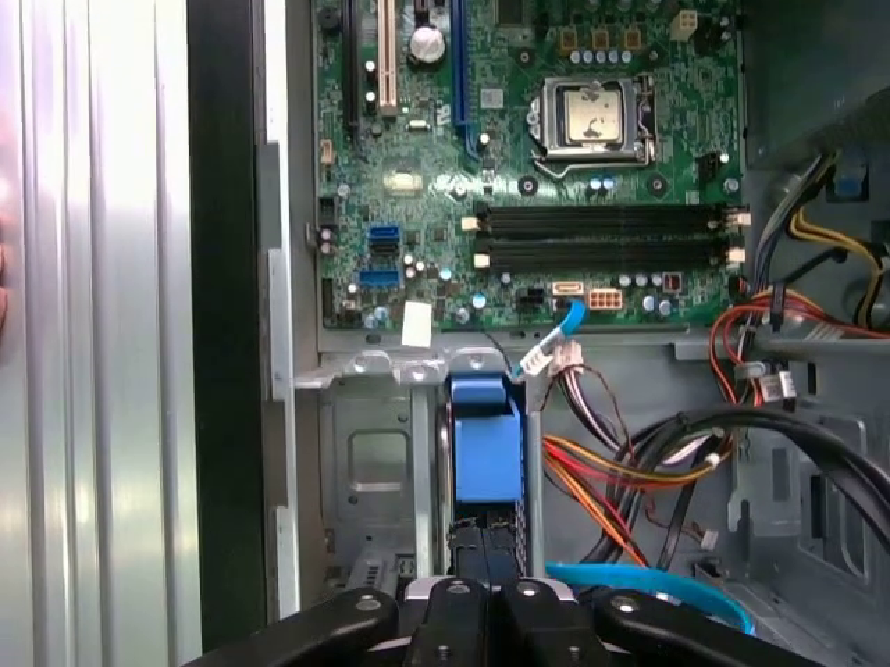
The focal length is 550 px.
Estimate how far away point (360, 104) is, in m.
0.31
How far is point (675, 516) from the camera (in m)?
0.31
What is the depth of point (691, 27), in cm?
30.9
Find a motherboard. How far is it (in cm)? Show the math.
Pixel: (530, 156)
Edge pixels: (319, 165), (741, 165)
Apparent span = 741 - 319 = 422 px
Real span ≈ 24.6 cm
Distance = focal length × real span / apparent span = 550 × 24.6 / 422 = 32.1 cm
